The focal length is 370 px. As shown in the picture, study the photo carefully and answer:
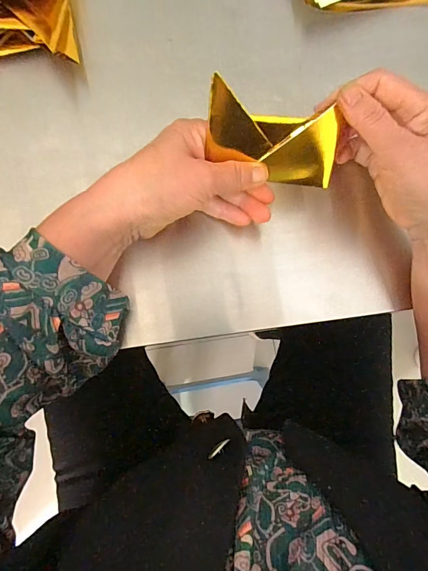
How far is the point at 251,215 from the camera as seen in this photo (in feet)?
0.994

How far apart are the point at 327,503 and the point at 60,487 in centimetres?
36.5

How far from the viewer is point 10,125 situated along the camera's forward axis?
319 mm

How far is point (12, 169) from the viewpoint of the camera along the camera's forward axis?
0.313 m

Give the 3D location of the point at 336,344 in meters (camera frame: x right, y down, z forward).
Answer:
(0.155, 0.075, 0.472)

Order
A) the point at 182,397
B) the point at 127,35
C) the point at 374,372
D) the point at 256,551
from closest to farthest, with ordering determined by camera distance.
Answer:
the point at 256,551 < the point at 127,35 < the point at 374,372 < the point at 182,397

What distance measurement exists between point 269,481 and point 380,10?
17.31 inches

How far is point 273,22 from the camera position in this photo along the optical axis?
351mm

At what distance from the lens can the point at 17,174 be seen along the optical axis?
312 mm

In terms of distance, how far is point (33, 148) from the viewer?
31.7 centimetres

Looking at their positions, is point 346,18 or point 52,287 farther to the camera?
point 346,18

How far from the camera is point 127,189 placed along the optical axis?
24.0 centimetres

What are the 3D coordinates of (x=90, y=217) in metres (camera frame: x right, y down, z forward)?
(-0.079, -0.044, 0.239)

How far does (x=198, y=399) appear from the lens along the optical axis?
3.285 feet

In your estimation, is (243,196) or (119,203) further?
(243,196)

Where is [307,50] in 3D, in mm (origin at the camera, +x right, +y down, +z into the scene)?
(88, -221, 350)

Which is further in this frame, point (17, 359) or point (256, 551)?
point (17, 359)

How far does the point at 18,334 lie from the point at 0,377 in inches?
1.19

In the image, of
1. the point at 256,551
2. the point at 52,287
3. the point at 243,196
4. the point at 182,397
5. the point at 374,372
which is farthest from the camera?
the point at 182,397

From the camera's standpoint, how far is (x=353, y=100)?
25.6cm

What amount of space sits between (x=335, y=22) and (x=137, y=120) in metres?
0.222

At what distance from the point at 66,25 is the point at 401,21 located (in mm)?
318

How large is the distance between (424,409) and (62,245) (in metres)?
0.319
